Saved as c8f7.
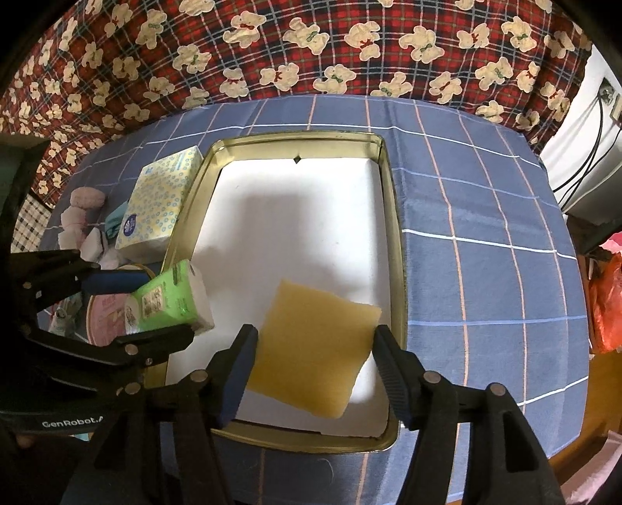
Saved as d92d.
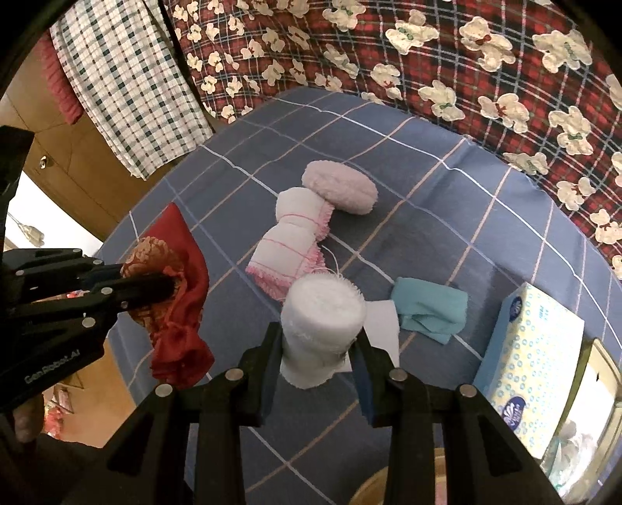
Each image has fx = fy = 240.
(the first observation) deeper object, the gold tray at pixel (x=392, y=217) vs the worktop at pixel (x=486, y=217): the worktop
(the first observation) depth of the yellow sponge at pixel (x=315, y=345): 11 cm
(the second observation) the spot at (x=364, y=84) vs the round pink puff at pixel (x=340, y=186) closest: the round pink puff at pixel (x=340, y=186)
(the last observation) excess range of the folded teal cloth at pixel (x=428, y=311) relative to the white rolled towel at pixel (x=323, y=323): 9 cm
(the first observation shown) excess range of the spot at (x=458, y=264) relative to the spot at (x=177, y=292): 8 cm
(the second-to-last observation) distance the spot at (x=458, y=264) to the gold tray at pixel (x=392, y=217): 10 cm
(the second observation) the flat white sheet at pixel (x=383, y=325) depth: 17 cm
